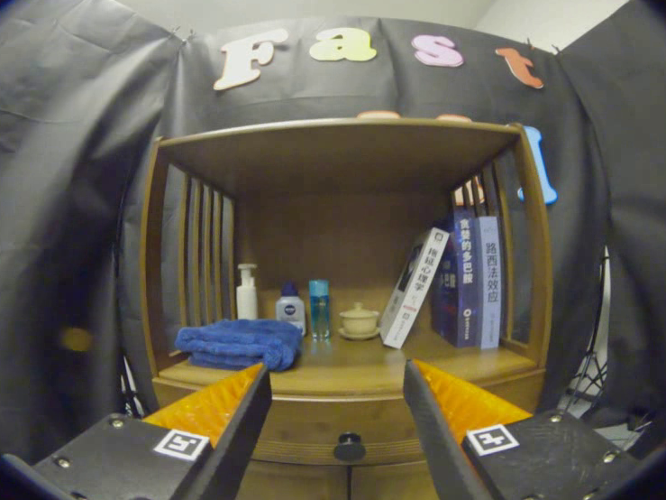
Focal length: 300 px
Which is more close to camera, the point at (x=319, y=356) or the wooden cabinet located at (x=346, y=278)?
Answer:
the point at (x=319, y=356)
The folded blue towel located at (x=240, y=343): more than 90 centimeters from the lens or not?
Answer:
no
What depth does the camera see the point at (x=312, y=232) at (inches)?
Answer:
27.4 inches
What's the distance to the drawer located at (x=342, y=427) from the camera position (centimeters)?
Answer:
30.7 centimeters
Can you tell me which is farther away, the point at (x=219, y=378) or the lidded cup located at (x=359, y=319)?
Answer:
the lidded cup located at (x=359, y=319)
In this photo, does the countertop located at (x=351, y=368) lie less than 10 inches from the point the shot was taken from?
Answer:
no
